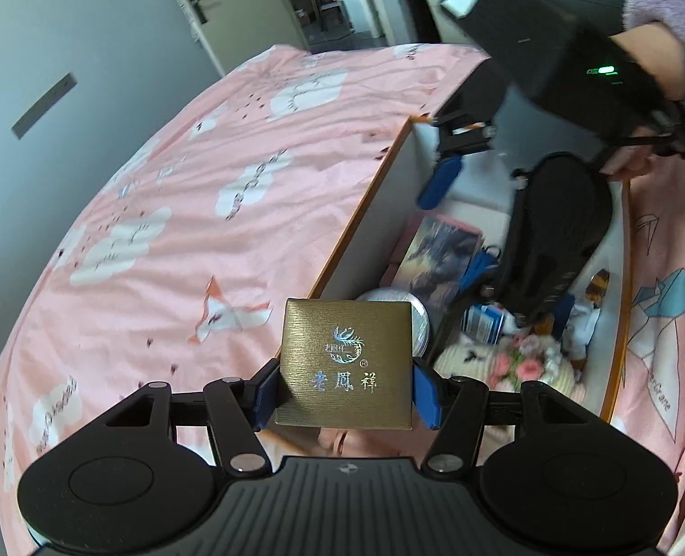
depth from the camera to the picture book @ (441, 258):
29.7 centimetres
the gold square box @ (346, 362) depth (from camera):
13.9 centimetres
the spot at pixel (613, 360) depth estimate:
16.0 centimetres
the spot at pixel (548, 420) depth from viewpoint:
7.8 centimetres
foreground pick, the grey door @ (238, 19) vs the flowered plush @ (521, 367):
The flowered plush
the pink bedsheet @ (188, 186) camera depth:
64.0 centimetres
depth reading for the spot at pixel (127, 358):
39.3 centimetres
